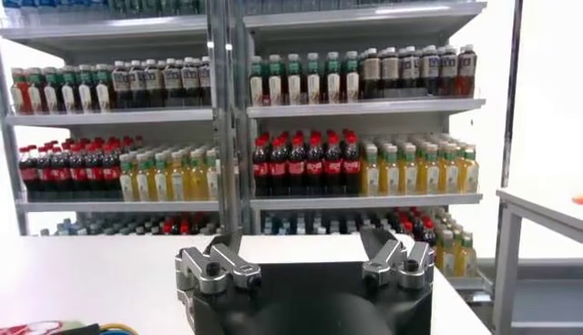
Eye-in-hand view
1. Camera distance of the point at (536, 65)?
1467mm
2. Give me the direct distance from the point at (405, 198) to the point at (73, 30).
1435mm
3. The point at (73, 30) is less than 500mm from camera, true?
no
